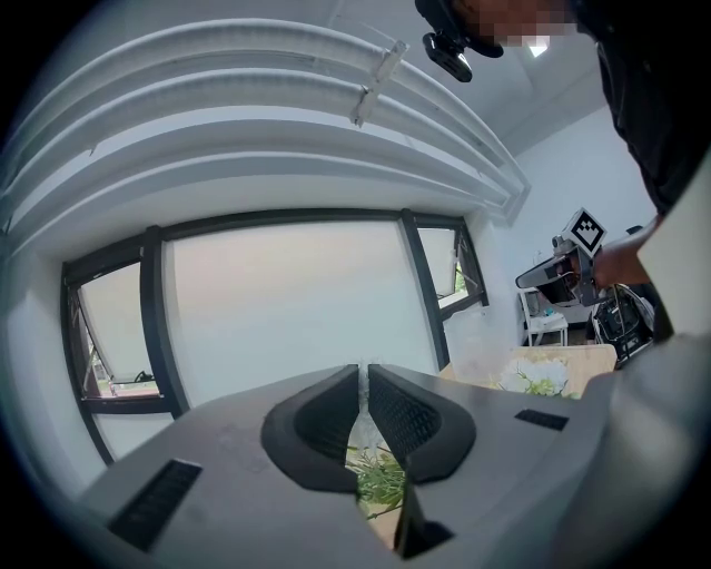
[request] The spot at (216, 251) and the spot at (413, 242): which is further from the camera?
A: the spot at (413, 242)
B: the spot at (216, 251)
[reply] A
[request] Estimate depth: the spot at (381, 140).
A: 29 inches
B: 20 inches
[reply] A
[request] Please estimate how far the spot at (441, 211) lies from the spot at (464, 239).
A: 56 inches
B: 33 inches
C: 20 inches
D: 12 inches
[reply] C
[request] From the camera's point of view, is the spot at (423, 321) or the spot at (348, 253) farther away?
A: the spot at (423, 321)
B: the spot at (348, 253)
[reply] A
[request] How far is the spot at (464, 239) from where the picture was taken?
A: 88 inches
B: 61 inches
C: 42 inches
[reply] B
